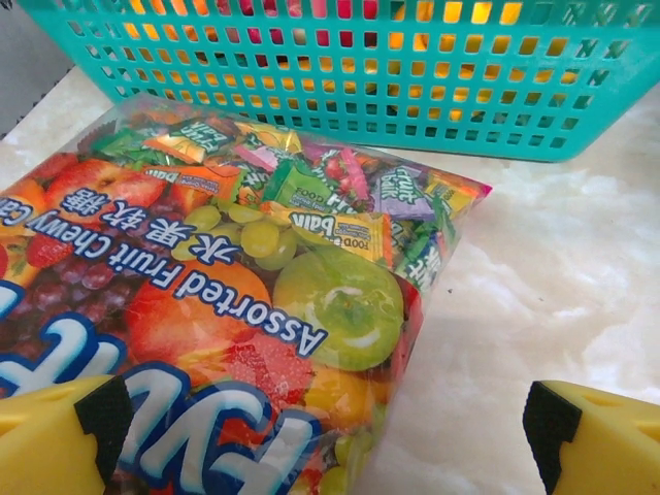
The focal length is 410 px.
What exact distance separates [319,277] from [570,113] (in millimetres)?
151

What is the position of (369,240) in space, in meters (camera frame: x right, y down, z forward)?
(0.017, -0.004, 0.150)

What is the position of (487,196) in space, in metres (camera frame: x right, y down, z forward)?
(0.086, -0.029, 0.213)

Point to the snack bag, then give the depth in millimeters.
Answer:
(207, 290), 123 millimeters

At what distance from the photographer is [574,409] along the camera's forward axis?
7.6 centimetres

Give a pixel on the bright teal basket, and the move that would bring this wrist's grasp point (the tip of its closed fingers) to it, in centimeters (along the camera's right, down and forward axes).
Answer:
(361,72), offset (1.7, -11.7, 9.5)

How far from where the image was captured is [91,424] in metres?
0.08

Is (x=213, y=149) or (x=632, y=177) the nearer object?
(x=213, y=149)

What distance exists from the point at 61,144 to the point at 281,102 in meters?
0.16

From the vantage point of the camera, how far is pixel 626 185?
0.21 metres

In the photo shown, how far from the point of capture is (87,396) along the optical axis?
79 millimetres

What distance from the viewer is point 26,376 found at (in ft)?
0.36

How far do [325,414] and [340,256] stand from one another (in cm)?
5.3

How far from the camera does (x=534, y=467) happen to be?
0.14 metres

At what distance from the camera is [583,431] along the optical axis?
0.07 m

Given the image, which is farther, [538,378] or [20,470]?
[538,378]

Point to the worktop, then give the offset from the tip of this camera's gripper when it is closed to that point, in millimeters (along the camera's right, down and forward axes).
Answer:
(557, 268), offset (106, -26, 90)

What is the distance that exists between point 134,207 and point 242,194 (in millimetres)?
39

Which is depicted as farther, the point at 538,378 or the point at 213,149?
the point at 213,149

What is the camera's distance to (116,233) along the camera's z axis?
136mm
